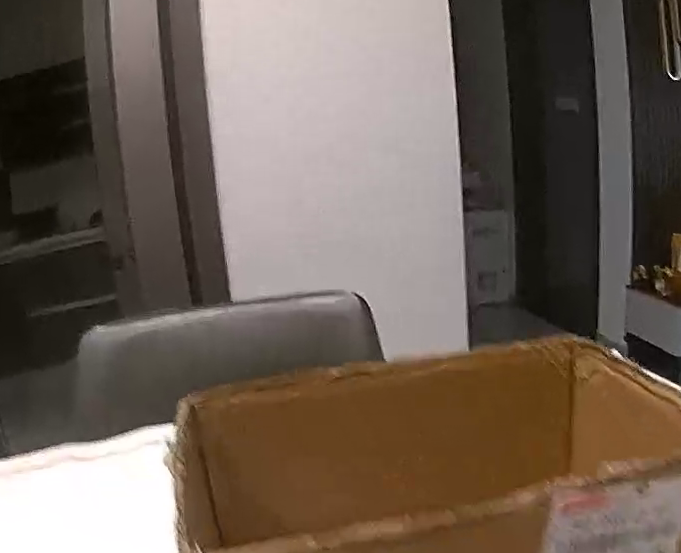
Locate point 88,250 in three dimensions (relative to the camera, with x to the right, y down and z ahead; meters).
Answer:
(-1.348, -0.195, 3.143)

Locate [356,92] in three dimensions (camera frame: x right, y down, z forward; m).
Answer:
(0.033, -0.440, 1.417)

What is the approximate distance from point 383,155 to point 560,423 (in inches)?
45.99

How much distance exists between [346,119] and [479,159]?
2597 mm

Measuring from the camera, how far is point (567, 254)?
3115 millimetres

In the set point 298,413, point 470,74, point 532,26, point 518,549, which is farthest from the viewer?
point 470,74

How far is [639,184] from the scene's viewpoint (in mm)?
2420

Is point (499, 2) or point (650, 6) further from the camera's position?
point (499, 2)

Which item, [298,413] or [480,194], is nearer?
[298,413]

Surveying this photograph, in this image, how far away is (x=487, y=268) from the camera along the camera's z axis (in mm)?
3633

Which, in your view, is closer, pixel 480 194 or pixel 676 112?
pixel 676 112

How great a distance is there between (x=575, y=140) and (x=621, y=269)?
2.391 feet

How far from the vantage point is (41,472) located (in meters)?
0.567

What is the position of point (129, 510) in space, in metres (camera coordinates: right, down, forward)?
(-0.185, 0.192, 0.479)

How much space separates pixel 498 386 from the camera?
341 mm

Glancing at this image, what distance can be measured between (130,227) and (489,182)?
2681mm

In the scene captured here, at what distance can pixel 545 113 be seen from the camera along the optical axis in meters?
3.162

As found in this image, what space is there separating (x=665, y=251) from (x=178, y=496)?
2731 millimetres

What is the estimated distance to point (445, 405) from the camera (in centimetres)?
33.6

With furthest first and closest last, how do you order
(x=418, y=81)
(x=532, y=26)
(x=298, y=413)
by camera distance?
(x=532, y=26), (x=418, y=81), (x=298, y=413)

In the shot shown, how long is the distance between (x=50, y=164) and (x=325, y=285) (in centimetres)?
252.4

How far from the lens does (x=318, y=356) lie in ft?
2.297

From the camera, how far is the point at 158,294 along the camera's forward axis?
1582mm
